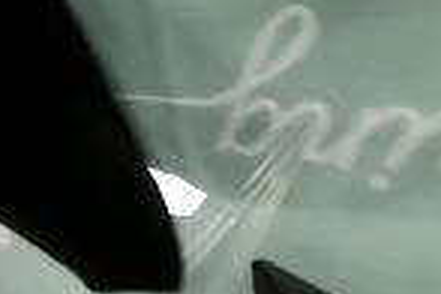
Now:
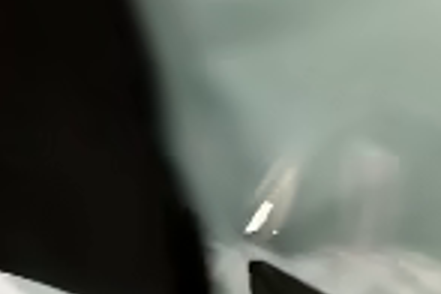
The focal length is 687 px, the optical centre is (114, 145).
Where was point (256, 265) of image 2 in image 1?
on the gripper
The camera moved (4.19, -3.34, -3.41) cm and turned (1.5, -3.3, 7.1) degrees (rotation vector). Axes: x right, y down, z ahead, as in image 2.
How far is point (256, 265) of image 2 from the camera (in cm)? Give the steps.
Same point in image 1: it moves with the camera, so can't triangulate
Depth: about 18.1 cm
